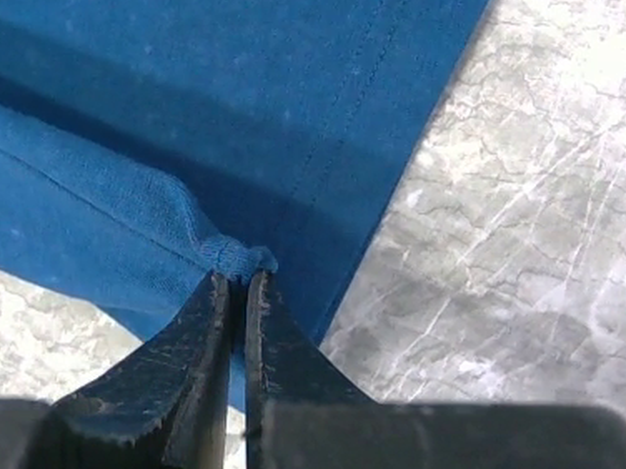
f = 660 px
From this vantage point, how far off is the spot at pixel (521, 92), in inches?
Around 7 in.
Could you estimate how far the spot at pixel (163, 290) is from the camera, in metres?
0.18 m.
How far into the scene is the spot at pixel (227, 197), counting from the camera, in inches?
Approximately 8 in.
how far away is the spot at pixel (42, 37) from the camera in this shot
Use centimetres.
The camera is 20 cm from the spot at pixel (42, 37).
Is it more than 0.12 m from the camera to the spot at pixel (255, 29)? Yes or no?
yes
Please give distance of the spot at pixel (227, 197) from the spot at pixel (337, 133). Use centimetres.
It's about 4 cm.
